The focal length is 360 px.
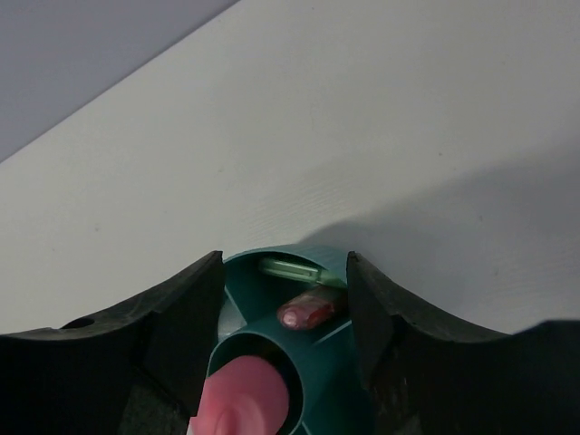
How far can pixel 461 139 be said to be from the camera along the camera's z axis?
263 mm

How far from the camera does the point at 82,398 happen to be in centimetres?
5.7

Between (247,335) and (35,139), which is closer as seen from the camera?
(247,335)

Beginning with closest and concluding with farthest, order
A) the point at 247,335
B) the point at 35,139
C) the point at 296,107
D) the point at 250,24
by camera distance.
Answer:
the point at 247,335, the point at 296,107, the point at 250,24, the point at 35,139

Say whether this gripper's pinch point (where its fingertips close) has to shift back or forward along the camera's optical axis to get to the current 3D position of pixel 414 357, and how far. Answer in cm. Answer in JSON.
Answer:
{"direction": "back", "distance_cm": 8.8}

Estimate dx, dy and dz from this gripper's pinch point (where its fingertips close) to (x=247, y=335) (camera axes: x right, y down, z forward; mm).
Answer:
(-22, 49, 51)

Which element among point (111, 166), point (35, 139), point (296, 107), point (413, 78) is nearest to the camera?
point (413, 78)

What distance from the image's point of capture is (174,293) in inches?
3.82

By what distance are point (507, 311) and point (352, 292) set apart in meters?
0.180

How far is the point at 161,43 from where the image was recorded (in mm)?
375

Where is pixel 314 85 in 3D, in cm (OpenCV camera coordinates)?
(1.4, -11.3, 31.0)

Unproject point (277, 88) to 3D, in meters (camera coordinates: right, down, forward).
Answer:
(-0.018, -0.115, 0.323)

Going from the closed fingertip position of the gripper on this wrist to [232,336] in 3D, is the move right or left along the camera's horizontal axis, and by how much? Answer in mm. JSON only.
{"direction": "left", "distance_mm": 31}

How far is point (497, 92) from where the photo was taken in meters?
0.255

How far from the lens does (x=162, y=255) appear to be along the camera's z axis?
1.221 feet

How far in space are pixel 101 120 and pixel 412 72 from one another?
347 millimetres

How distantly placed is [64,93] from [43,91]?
2.1cm

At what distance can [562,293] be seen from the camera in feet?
0.778

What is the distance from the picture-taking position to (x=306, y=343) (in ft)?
0.650

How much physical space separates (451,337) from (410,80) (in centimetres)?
25.8

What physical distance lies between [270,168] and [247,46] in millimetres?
120

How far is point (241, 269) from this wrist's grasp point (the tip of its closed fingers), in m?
0.102

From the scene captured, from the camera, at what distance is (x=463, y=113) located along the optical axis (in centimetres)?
26.3

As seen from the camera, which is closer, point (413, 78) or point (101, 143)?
point (413, 78)

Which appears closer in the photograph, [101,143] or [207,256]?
[207,256]

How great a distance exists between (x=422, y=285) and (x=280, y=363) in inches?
5.32

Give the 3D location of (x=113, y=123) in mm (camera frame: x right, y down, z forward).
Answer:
(-211, -105, 405)
